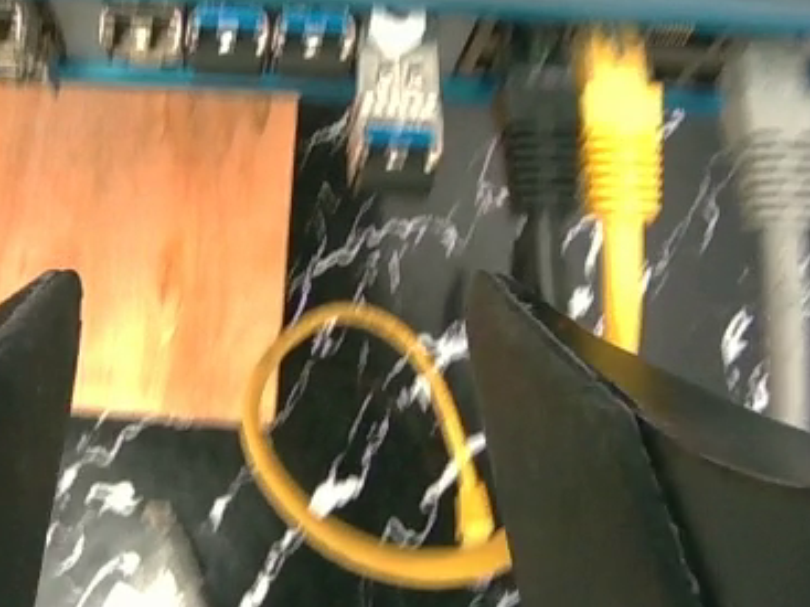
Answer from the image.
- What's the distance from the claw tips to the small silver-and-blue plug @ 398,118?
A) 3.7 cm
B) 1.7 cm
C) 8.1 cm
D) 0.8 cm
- A
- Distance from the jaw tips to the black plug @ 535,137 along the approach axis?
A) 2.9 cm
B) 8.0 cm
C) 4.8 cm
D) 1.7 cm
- D
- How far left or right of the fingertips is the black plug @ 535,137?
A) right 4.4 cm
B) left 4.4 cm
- A
